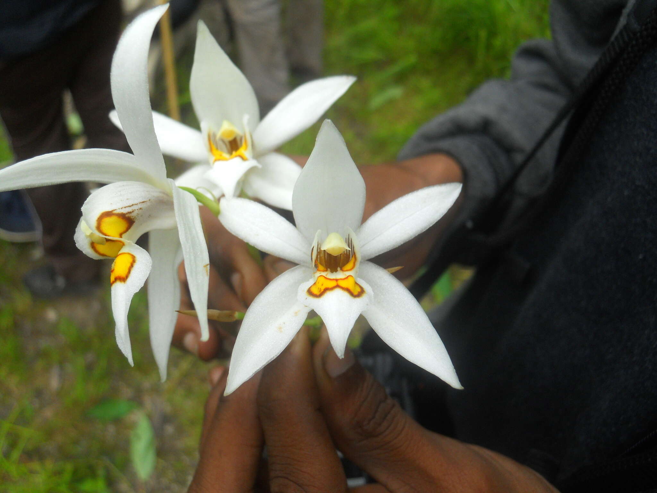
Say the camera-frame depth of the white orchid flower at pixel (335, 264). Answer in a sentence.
The z-distance from the camera to the white orchid flower at pixel (335, 264) is 189 mm.
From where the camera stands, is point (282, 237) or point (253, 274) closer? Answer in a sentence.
Between point (282, 237) and point (253, 274), the one closer to the camera is point (282, 237).
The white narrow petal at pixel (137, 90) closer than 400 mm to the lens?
Yes
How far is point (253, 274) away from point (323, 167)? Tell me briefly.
The straight-line distance between point (253, 274) and point (323, 167) is 72 mm.
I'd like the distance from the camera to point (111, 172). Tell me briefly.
From the lens, point (111, 172) is about 183 mm away.
